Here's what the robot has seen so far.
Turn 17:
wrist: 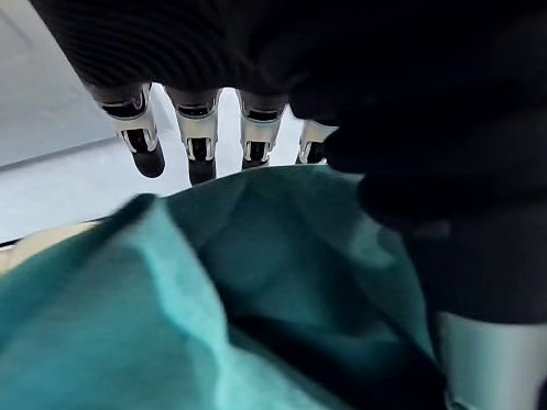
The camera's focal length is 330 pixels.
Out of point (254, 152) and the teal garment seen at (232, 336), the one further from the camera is point (254, 152).
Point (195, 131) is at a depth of 7 in.
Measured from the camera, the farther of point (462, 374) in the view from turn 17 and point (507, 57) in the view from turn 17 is point (462, 374) in the view from turn 17.
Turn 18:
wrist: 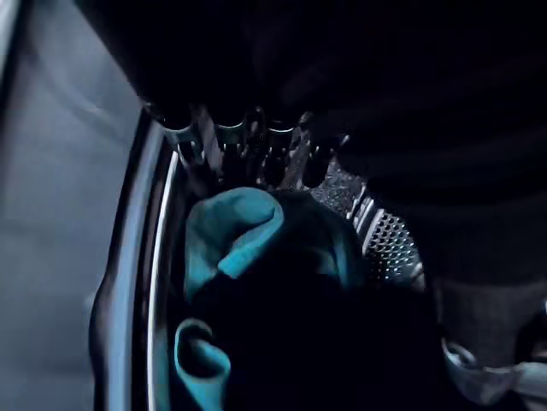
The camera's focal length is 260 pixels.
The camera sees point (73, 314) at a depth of 4 in.
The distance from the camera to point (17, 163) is 3 in.
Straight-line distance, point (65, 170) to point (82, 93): 1 in.
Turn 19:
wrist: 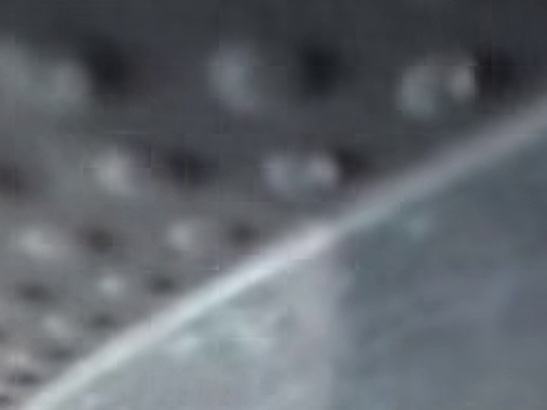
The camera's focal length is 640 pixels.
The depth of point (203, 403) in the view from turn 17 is 3 in.
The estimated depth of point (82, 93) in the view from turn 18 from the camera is 3 in.
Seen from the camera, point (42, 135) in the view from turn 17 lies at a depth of 19 in.
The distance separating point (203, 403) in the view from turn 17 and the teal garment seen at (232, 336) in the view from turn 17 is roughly 1 in.
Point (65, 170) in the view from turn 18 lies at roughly 3 in from the camera.
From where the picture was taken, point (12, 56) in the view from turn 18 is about 3 in away.
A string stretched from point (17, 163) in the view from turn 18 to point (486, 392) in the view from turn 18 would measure 7 in.
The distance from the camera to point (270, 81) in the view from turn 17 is 3 in.
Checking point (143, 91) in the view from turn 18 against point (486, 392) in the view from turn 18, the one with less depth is point (143, 91) in the view from turn 18.
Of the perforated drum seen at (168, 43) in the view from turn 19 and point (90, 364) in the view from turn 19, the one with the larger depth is point (90, 364) in the view from turn 19.
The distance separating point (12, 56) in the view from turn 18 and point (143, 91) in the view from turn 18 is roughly 2 in.
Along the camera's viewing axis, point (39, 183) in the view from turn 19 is 2 in out.
